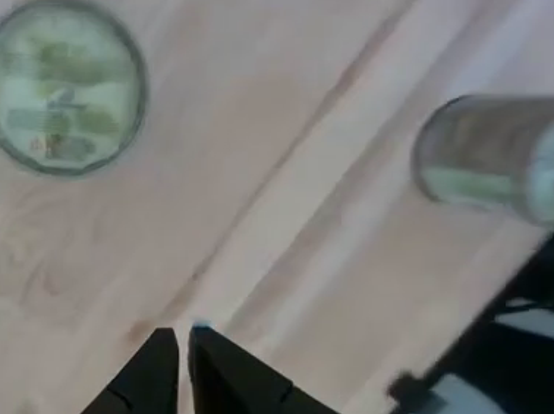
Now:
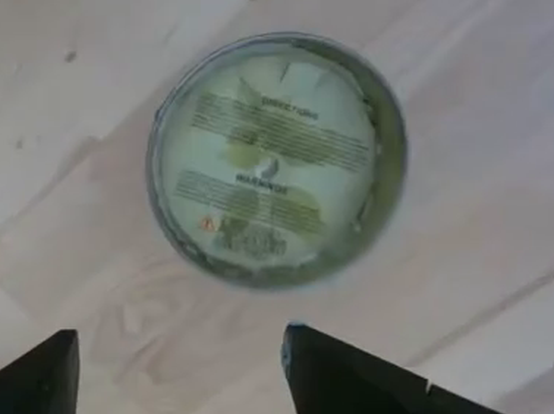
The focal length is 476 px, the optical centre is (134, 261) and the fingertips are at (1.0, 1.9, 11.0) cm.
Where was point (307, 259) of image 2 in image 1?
[113, 151]
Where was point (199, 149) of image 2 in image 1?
[15, 92]
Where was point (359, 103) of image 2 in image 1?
[112, 34]
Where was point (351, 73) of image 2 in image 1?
[97, 16]
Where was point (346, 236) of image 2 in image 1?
[131, 127]
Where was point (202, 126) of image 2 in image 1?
[12, 75]
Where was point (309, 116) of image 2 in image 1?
[82, 51]
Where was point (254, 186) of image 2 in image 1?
[61, 109]
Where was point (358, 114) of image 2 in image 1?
[114, 42]
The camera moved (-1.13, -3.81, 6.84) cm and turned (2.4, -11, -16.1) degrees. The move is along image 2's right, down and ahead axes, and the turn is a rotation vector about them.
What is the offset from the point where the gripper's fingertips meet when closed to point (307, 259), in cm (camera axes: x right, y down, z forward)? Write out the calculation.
Match in image 1: (113, 151)
Lens distortion: small
Corrected for the turn = (113, 151) rotated by (-2.4, 11, 16.1) degrees = (232, 181)
Disparity in y = 181 - 259 = -78 px
Pixels from centre = 181 - 261 = -80 px
Depth = (focal length × move down - pixels from centre × move ahead) / disparity = (476 × (-3.81) - (-80) × 6.84) / (-78) = (-1813.56 - (-547.2)) / (-78) = -1266.36 / (-78) = 16.2 cm
Right of the camera = (x - centre x) × depth / focal length = (307 - 134) × 16.2 / 476 = 5.9 cm
Down from the camera = (y - centre y) × depth / focal length = (259 - 261) × 16.2 / 476 = -0.1 cm
Offset = (right, down, depth) - fingertips = (5.9, -0.1, 16.2) - (1.0, 1.9, 11.0) = (4.9, -2.0, 5.2) cm
Would the fingertips close on that exact spot? no
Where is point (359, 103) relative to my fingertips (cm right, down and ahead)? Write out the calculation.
Match in image 1: (112, 34)
Lens distortion: small
Corrected for the turn = (112, 34) rotated by (-2.4, 11, 16.1) degrees = (264, 69)
Disparity in x = 264 - 359 = -95 px
Pixels from centre = 264 - 134 = 130 px
Depth = (focal length × move right - pixels from centre × move ahead) / disparity = (476 × (-1.13) - 130 × 6.84) / (-95) = (-537.88 - 889.2) / (-95) = -1427.08 / (-95) = 15.0 cm
Right of the camera = (x - centre x) × depth / focal length = (359 - 134) × 15.0 / 476 = 7.1 cm
Down from the camera = (y - centre y) × depth / focal length = (103 - 261) × 15.0 / 476 = -5.0 cm
Offset = (right, down, depth) - fingertips = (7.1, -5.0, 15.0) - (1.0, 1.9, 11.0) = (6.1, -6.9, 4.0) cm
Would the fingertips close on that exact spot? no
